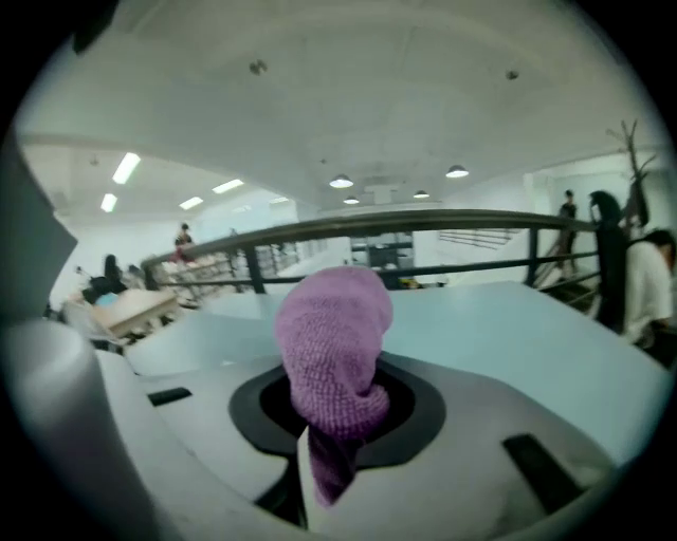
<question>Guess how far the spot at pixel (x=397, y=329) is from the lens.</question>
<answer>0.33 meters</answer>
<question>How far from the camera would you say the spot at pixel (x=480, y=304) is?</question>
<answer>0.34 meters</answer>
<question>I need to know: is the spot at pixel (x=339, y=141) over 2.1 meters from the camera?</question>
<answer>yes</answer>
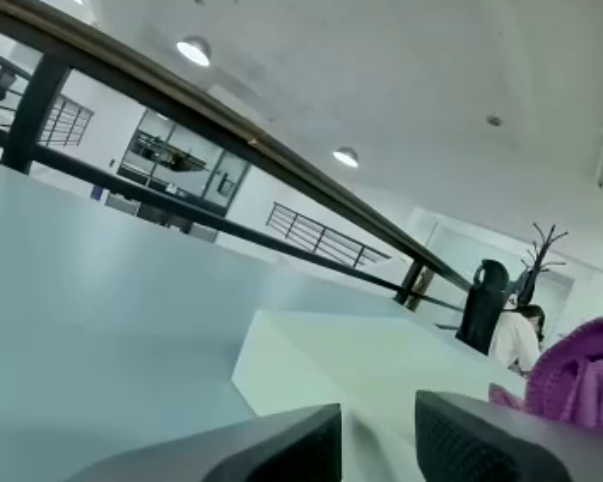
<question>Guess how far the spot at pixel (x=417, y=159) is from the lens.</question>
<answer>4.54 meters</answer>
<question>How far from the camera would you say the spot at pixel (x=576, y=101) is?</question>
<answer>1.69 meters</answer>
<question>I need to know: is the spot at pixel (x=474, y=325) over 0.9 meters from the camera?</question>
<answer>yes</answer>
